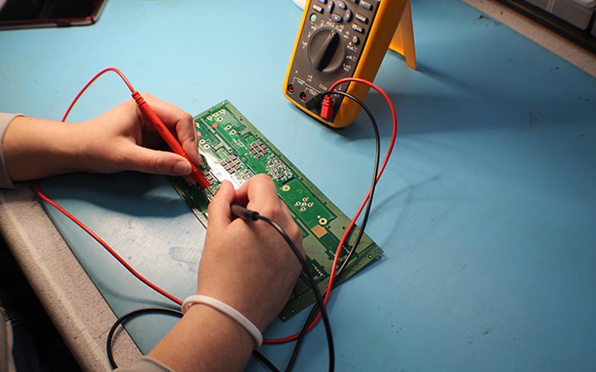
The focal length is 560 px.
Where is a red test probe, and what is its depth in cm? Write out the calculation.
Position in the image: (169, 138)
Edges: (132, 92), (207, 187)
Size in pixels = √((207 − 132)² + (187 − 92)²) = 121 px
True size ≈ 10.5 cm
Distance from the camera = focal length × true size ÷ size in pixels = 560 × 10.5 ÷ 121 = 48.6 cm
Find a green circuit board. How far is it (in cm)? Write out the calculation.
Position in the image: (293, 188)
Edges: (195, 117), (352, 274)
Size in pixels = √((352 − 195)² + (274 − 117)²) = 222 px
True size ≈ 19.7 cm
Distance from the camera = focal length × true size ÷ size in pixels = 560 × 19.7 ÷ 222 = 49.7 cm
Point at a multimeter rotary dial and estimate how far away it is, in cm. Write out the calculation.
Position in the image: (325, 50)
Edges: (324, 27), (328, 72)
Size in pixels = √((328 − 324)² + (72 − 27)²) = 45 px
True size ≈ 4.3 cm
Distance from the camera = focal length × true size ÷ size in pixels = 560 × 4.3 ÷ 45 = 53.5 cm
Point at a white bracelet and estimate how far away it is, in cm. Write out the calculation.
Position in the image: (227, 312)
Edges: (190, 295), (262, 335)
Size in pixels = √((262 − 190)² + (335 − 295)²) = 82 px
True size ≈ 5.8 cm
Distance from the camera = focal length × true size ÷ size in pixels = 560 × 5.8 ÷ 82 = 39.6 cm
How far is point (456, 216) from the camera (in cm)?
48.5
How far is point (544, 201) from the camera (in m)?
0.492
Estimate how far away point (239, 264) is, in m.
0.412
